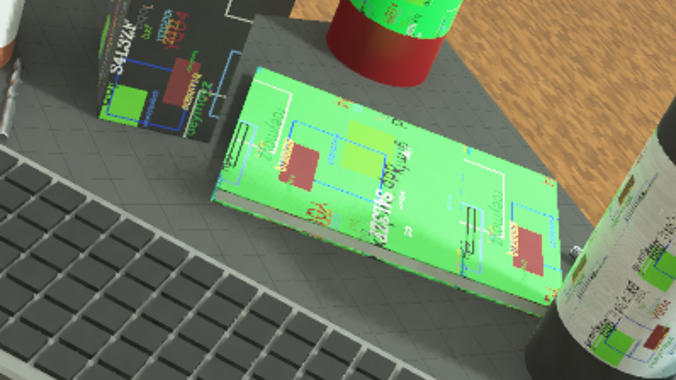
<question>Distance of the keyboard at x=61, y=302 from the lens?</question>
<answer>around 55.8 centimetres</answer>
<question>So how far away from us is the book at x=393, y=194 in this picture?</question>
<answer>around 73.2 centimetres</answer>
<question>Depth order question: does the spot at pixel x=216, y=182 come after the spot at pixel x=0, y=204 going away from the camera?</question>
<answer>yes</answer>
